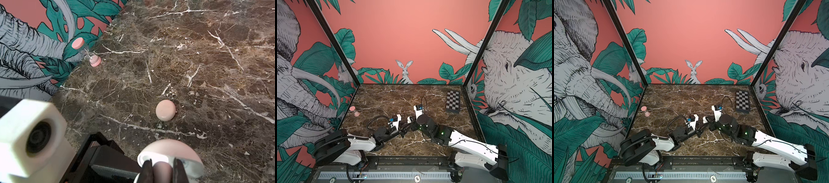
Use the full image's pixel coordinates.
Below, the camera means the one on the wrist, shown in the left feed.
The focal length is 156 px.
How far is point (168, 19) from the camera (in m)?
0.583
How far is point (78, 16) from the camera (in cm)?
64.6
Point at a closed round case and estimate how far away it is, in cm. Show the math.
Location: (166, 110)
Endpoints: (158, 118), (173, 102)
Size in the image = √((173 − 158)² + (118 − 102)²) = 22 px
True size ≈ 5.0 cm
Depth = focal length × true size ÷ size in the image = 156 × 5.0 ÷ 22 = 35.5 cm
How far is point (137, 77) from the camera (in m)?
0.481
